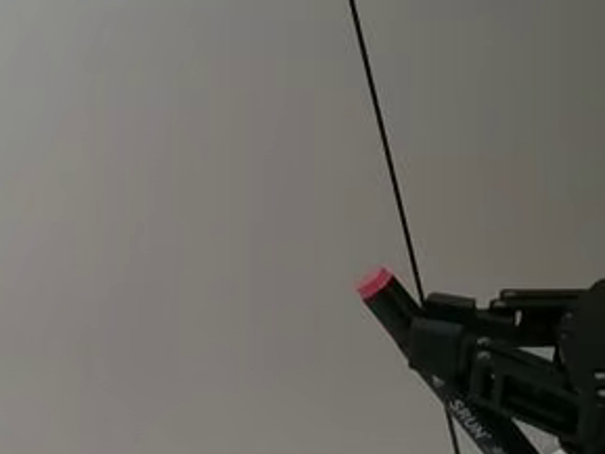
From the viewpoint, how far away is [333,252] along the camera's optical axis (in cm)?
54.6

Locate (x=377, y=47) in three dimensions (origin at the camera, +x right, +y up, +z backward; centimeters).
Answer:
(4.7, 11.5, -55.6)

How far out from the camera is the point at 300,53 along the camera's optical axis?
52.4 cm

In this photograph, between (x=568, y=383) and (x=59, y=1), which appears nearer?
(x=568, y=383)

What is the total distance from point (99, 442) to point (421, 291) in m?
0.249

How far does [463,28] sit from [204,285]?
258mm

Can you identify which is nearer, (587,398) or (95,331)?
(587,398)

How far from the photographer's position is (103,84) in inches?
17.88

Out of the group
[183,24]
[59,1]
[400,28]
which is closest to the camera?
[59,1]

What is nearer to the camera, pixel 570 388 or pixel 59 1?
pixel 570 388

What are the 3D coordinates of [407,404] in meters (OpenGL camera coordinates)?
(0.074, -0.127, -0.591)

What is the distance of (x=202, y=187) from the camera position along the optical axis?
49.1 cm

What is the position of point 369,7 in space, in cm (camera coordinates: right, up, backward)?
(4.1, 13.9, -55.0)

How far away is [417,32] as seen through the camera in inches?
22.53

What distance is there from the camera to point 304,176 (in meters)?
0.530

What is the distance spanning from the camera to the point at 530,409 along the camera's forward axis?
0.274 metres

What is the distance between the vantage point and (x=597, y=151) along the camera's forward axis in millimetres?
677

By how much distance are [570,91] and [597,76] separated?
3.1 cm

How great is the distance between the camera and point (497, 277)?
2.067 feet

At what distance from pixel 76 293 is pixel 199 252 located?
8.0cm

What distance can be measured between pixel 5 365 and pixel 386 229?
0.268 m

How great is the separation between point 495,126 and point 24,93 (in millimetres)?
338

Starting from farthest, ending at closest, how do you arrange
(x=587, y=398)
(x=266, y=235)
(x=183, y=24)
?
(x=266, y=235) > (x=183, y=24) > (x=587, y=398)
